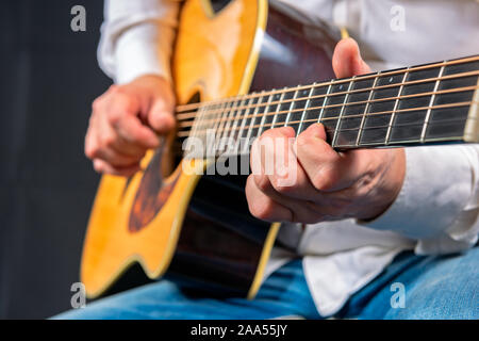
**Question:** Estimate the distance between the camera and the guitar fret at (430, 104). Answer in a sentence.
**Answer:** Looking through the camera, the guitar fret at (430, 104) is about 44.9 centimeters away.

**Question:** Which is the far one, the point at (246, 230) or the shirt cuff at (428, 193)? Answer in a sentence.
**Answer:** Of the pair the point at (246, 230) and the shirt cuff at (428, 193), the one farther out is the point at (246, 230).

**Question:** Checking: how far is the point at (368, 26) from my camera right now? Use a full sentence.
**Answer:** The distance from the camera to the point at (368, 26) comes out to 68.5 centimeters.

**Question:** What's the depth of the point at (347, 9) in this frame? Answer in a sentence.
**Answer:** The point at (347, 9) appears at a camera distance of 71.6 centimeters.

